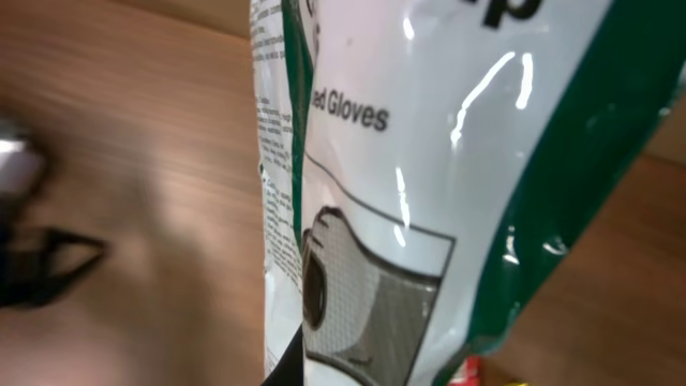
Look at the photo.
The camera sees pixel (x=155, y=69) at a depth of 20.6 inches.
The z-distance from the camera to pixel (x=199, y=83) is 20.3 inches.
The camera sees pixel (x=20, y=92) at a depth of 20.1 inches.
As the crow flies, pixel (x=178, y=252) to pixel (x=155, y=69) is 11.4 inches.
